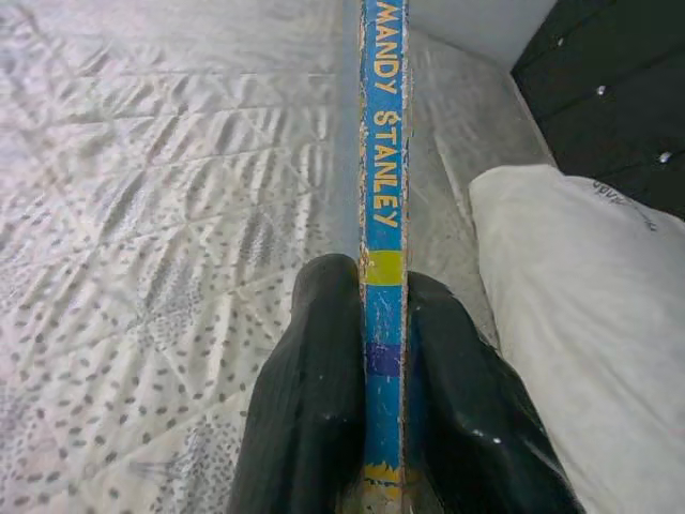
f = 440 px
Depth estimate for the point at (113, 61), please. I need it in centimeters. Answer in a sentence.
The estimated depth of the point at (113, 61) from the camera is 62.2 centimeters.
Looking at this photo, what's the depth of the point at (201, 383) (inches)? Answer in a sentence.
From the viewpoint of this photo, the point at (201, 383) is 15.2 inches away.
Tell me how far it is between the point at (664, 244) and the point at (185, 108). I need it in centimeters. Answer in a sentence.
The actual distance between the point at (664, 244) and the point at (185, 108) is close to 67.3 centimeters.
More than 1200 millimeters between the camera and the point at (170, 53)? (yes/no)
no
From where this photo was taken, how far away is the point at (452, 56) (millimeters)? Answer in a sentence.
In this image, the depth of the point at (452, 56) is roughly 1171 millimeters.
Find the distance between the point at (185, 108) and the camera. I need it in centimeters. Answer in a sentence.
The range from the camera to the point at (185, 108) is 61.5 centimeters.
